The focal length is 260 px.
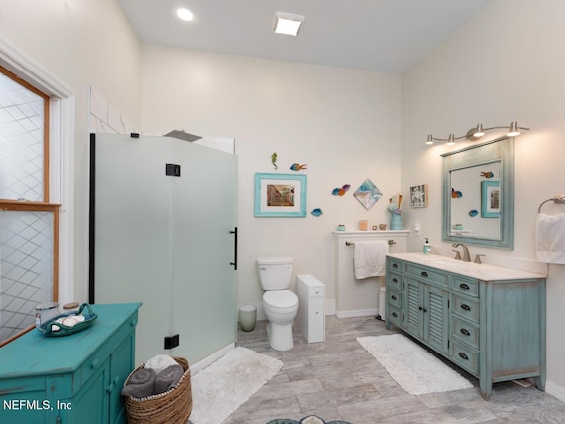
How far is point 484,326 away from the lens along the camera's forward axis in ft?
6.06

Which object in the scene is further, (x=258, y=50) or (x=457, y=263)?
(x=258, y=50)

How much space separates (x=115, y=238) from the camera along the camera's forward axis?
1.89 metres

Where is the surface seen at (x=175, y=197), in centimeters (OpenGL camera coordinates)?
(-83, 11, -201)

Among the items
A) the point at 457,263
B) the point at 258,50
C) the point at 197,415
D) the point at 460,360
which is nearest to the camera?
the point at 197,415

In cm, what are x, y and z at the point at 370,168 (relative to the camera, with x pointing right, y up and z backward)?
(119, 59, -354)

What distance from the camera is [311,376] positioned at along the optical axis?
2.09m

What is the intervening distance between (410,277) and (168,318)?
2.26 metres

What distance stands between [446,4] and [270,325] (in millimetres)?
3438

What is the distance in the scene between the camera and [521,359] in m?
1.90

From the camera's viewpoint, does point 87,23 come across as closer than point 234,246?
Yes

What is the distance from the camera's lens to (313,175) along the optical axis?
3.37 m

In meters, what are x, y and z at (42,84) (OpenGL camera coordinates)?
(-1.28, 0.68, -1.38)

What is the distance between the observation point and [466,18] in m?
2.56

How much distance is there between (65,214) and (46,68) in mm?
815

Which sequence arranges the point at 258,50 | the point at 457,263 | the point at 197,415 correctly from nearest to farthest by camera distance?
the point at 197,415 → the point at 457,263 → the point at 258,50

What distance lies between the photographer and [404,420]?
1649mm

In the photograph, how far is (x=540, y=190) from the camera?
1.98 m

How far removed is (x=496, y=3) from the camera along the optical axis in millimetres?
2292

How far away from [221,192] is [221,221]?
28 cm

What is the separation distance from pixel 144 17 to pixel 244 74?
1.12 m

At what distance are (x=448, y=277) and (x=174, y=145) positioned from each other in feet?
7.99
